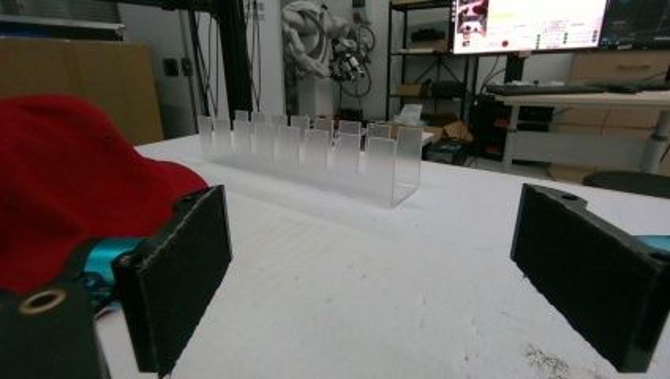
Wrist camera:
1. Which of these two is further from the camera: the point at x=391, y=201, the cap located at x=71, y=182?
The point at x=391, y=201.
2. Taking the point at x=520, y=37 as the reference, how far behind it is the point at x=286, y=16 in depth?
1.2m.
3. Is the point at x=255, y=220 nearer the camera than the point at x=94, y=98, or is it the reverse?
The point at x=255, y=220.
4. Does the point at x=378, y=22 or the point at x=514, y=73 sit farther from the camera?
The point at x=378, y=22.
